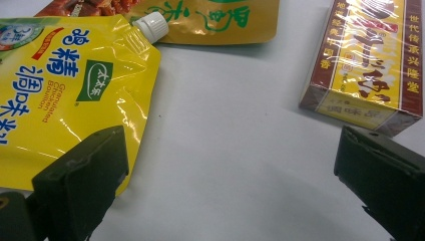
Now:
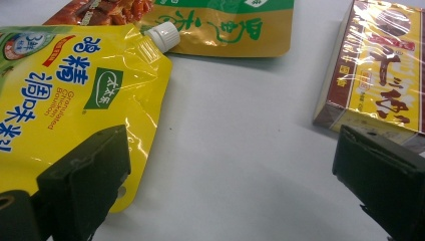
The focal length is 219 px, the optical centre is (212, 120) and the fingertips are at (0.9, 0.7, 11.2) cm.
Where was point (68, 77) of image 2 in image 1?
[58, 70]
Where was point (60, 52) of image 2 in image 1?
[49, 45]
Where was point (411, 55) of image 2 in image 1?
[394, 37]
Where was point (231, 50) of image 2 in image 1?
[219, 38]
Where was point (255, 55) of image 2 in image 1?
[242, 42]
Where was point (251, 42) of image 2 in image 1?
[238, 30]
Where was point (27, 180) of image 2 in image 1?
[24, 171]
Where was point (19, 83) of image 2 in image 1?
[10, 77]
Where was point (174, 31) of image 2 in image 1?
[163, 21]
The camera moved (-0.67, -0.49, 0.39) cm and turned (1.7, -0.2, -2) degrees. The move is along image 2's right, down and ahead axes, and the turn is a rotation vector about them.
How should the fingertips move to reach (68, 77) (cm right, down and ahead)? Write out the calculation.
Same point in image 1: (58, 70)
Lens distortion: small
With the camera's turn undone = (58, 70) rotated by (-1.7, 0.2, 2) degrees = (62, 72)
Shift in x = 62 − 68 = -6 px, too small to triangulate
Depth by eye ≈ 15.3 cm
Right of the camera = (x − centre x) × depth ÷ focal length = (68 − 212) × 15.3 ÷ 219 = -10.1 cm
Down from the camera = (y − centre y) × depth ÷ focal length = (77 − 120) × 15.3 ÷ 219 = -3.0 cm
Offset = (right, down, depth) − fingertips = (-10.1, -3.0, 15.3) − (0.9, 0.7, 11.2) = (-11.0, -3.7, 4.1) cm
Is that point where the fingertips would close? no
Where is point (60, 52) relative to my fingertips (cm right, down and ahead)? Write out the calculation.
Same point in image 1: (49, 45)
Lens distortion: small
With the camera's turn undone = (49, 45) rotated by (-1.7, 0.2, 2) degrees = (54, 47)
Shift in x = 54 − 60 = -6 px, too small to triangulate
Depth by eye ≈ 16.2 cm
Right of the camera = (x − centre x) × depth ÷ focal length = (60 − 212) × 16.2 ÷ 219 = -11.2 cm
Down from the camera = (y − centre y) × depth ÷ focal length = (52 − 120) × 16.2 ÷ 219 = -5.0 cm
Offset = (right, down, depth) − fingertips = (-11.2, -5.0, 16.2) − (0.9, 0.7, 11.2) = (-12.1, -5.7, 5.0) cm
Is that point where the fingertips would close? no
